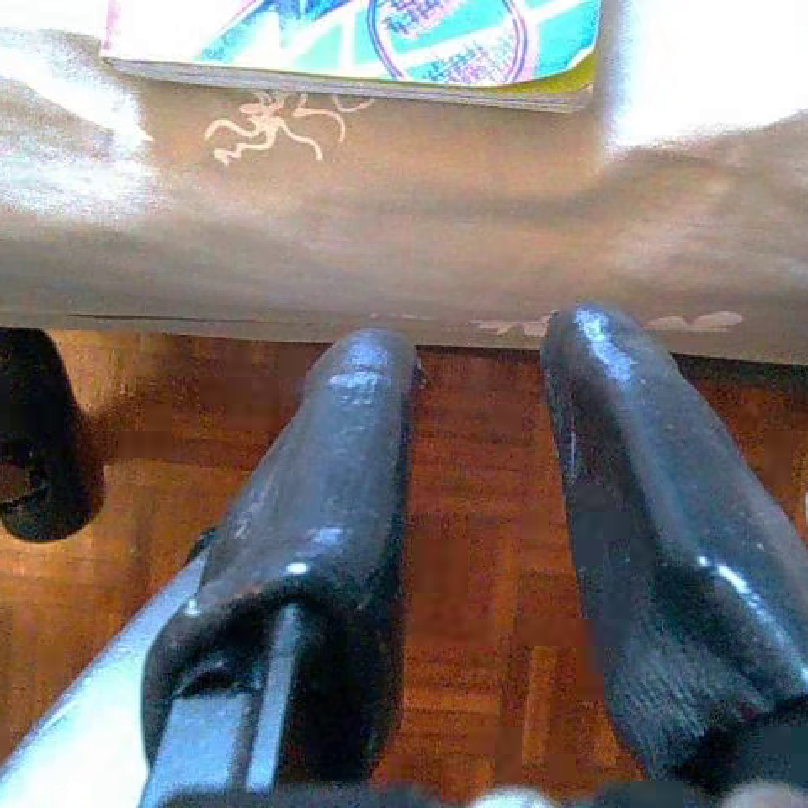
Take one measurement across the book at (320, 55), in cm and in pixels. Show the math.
Physical size ≈ 15.3 cm
Endpoints: (103, 55), (593, 55)
Size in the image = 593 - 103 = 490 px
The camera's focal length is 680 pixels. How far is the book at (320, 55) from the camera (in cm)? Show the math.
Depth = focal length * physical size / size in the image = 680 * 15.3 / 490 = 21.2 cm
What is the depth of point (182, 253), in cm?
25.1
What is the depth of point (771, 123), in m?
0.223
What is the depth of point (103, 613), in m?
0.675
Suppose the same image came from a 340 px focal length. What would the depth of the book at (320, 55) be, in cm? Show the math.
Depth = focal length * physical size / size in the image = 340 * 15.3 / 490 = 10.6 cm
